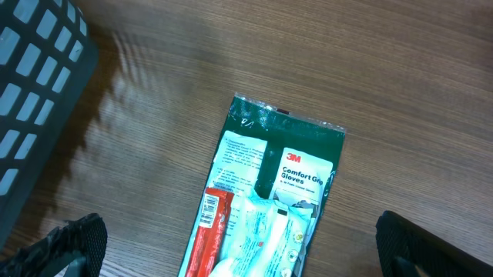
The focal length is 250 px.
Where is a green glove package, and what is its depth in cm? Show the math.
Position in the image: (278, 155)
Edge pixels: (208, 180), (320, 215)
Apparent size = sqrt((320 - 208)**2 + (215 - 180)**2) = 117 px
Actual size ~ 13.5 cm
Distance from the camera = focal length * actual size / apparent size = 250 * 13.5 / 117 = 28.8 cm
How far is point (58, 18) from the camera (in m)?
0.222
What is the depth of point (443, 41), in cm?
33.4
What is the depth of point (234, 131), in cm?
30.1
